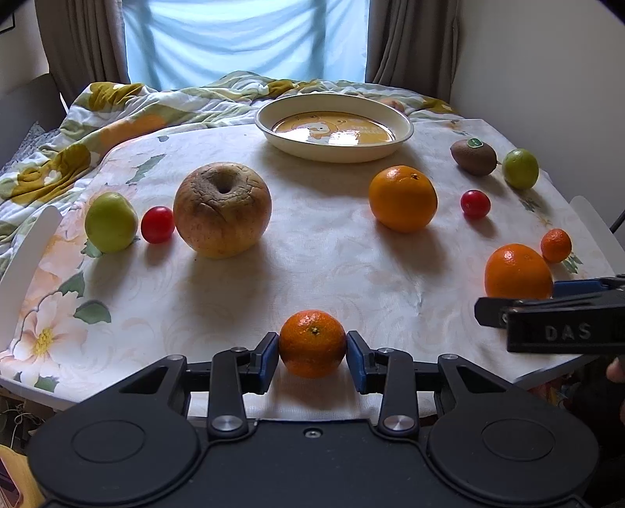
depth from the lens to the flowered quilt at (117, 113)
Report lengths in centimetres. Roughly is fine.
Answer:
It's 74cm away.
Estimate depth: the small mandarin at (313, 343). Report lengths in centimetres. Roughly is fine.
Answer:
The depth is 13cm.
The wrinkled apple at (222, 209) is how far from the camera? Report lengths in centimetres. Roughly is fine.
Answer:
Around 17cm.
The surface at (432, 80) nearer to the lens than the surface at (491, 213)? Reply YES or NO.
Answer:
NO.
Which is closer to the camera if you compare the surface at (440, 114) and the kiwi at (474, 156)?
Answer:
The kiwi at (474, 156) is closer to the camera.
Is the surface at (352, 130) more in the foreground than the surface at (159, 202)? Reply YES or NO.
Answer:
NO.
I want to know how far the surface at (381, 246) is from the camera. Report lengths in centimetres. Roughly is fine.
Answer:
Maybe 22cm.
